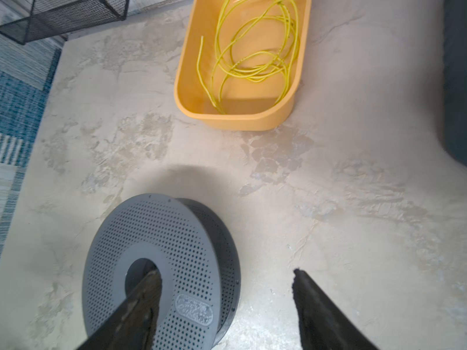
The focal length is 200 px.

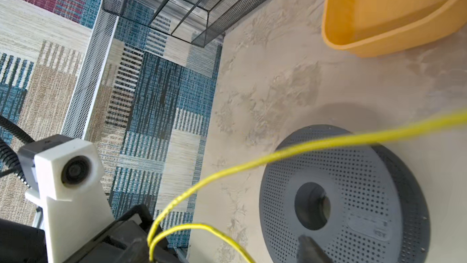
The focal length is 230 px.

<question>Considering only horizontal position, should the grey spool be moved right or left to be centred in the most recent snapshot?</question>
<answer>left</answer>
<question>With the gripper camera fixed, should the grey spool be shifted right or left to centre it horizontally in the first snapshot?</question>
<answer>right</answer>
